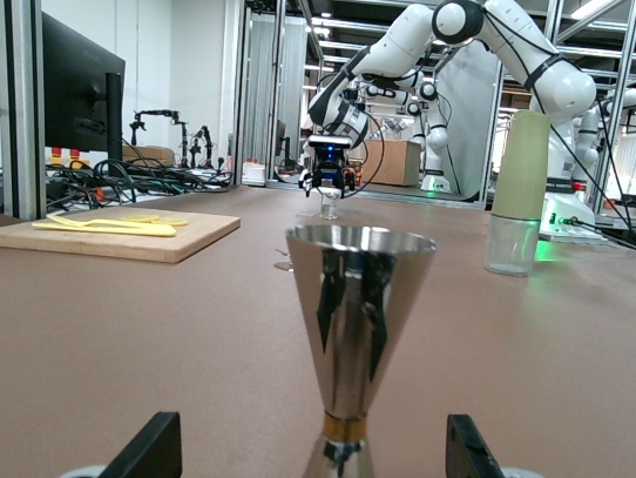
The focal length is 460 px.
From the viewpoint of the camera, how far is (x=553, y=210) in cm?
108.6

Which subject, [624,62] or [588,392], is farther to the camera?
[624,62]

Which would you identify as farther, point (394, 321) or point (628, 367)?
point (628, 367)

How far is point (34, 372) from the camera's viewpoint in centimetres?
27.3

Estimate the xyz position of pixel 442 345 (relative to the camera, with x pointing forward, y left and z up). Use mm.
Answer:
(363, -102, -87)

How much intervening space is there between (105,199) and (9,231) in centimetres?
53.3

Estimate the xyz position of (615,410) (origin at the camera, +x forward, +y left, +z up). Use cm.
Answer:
(27.4, -18.9, -10.9)

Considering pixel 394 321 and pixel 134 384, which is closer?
pixel 394 321

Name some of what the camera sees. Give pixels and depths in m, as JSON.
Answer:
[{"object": "jigger", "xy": [352, 374], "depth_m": 0.138}]

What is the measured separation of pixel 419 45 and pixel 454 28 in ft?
0.357

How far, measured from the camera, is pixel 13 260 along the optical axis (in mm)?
511

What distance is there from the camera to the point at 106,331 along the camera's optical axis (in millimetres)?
340

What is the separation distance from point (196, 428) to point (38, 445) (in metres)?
0.068

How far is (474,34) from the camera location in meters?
1.058

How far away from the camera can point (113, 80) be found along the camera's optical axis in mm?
1386

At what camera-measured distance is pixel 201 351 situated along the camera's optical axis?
0.318 meters

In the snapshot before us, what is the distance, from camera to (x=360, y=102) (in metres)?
1.262

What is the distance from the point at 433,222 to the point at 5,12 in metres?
0.972
